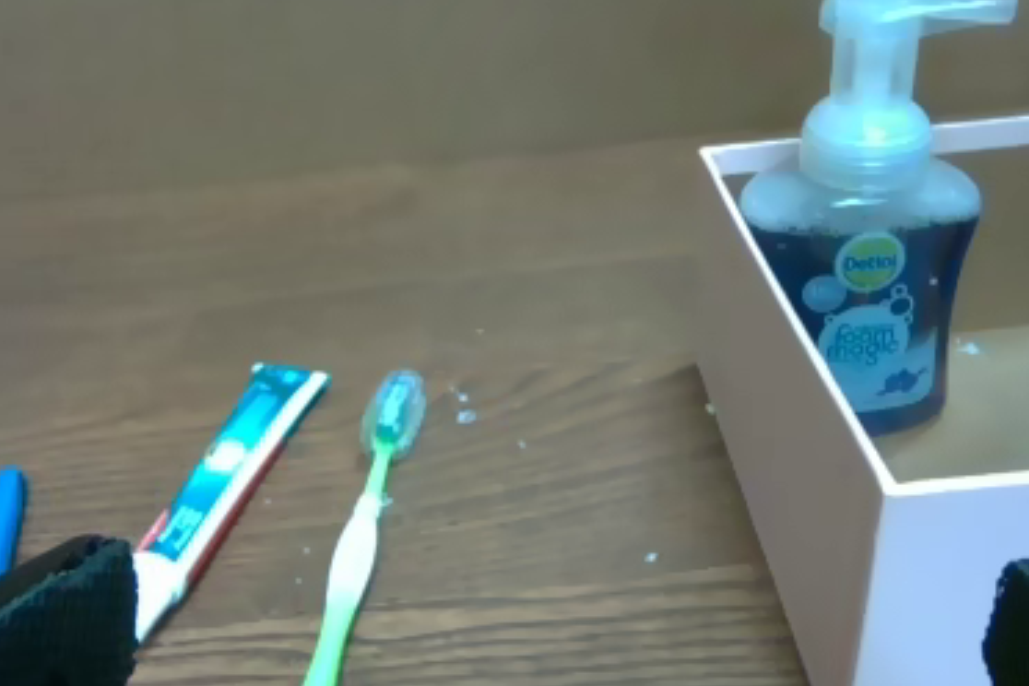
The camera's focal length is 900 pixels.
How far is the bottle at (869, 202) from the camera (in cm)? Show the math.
Physical size ≈ 7.7 cm
Edges: (751, 182), (974, 221)
Size in pixels = sqrt((974 - 751)^2 + (221 - 182)^2) = 226 px
Depth = focal length * physical size / size in pixels = 900 * 7.7 / 226 = 30.7 cm
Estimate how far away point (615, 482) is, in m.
0.341
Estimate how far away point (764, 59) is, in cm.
59.9
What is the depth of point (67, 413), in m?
0.402
